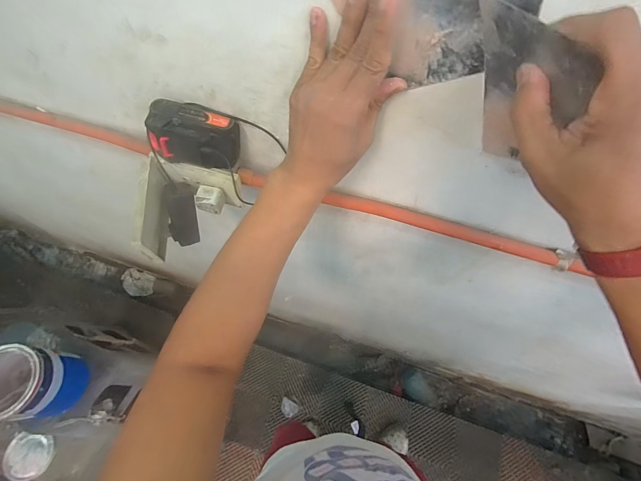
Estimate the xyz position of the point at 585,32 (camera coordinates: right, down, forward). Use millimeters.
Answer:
(142, -112, 171)

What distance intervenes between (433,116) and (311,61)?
134 millimetres

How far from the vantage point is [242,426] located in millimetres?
1330

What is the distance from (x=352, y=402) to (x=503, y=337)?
0.814m

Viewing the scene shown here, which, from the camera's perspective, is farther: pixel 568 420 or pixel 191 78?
pixel 568 420

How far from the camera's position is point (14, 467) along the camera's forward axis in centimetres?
98.6

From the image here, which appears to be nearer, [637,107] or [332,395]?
[637,107]

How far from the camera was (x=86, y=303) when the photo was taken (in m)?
1.509

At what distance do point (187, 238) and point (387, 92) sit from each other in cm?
34.6

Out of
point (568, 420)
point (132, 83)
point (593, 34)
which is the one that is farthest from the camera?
point (568, 420)

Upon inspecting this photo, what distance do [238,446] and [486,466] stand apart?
1.038 meters

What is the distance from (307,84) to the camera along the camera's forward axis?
0.287 m

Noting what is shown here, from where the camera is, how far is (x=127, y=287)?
1721mm

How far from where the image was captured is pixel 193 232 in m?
0.462

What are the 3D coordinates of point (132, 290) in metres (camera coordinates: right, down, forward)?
(-1.064, 0.278, 1.707)

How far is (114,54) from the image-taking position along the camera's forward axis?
35.9 cm

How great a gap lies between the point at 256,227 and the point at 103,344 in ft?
3.584

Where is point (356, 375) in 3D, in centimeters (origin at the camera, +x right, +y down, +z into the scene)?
(19.0, 72.2, 168.2)

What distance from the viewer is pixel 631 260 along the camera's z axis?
0.221 meters

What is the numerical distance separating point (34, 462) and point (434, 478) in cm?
149.4

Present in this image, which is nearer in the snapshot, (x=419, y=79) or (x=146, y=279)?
(x=419, y=79)

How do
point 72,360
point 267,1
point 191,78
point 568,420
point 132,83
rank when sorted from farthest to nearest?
point 568,420, point 72,360, point 132,83, point 191,78, point 267,1

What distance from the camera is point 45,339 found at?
2.944ft
